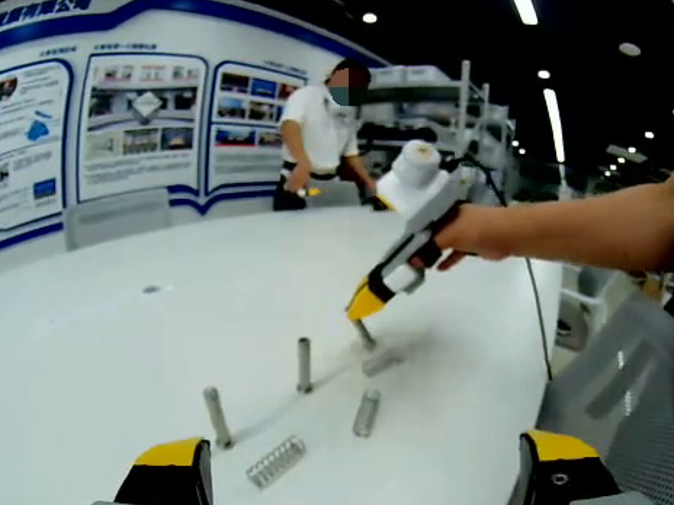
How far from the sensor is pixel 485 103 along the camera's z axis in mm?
2440

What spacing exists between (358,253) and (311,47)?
109.45 inches

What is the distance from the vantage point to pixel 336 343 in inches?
14.75

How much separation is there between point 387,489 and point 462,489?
61 mm

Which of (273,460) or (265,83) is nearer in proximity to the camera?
(273,460)

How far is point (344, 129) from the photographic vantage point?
173.7 centimetres

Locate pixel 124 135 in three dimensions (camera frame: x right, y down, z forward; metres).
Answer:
(-1.463, -0.860, 1.644)

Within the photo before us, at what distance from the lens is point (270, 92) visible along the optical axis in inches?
96.96

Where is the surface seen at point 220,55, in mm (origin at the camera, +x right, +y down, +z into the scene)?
(-949, -1611, 1982)

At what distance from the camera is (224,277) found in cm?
56.9

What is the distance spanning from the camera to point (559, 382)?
0.270m

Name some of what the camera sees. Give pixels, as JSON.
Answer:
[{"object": "mesh chair", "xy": [641, 421]}]

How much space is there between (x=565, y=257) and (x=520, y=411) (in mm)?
168

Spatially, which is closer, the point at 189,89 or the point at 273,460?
the point at 273,460

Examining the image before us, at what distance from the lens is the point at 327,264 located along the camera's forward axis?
68.4 cm

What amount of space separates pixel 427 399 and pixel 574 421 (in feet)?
0.525

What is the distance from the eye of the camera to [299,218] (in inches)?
49.39

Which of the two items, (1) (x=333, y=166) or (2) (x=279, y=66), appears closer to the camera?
(1) (x=333, y=166)
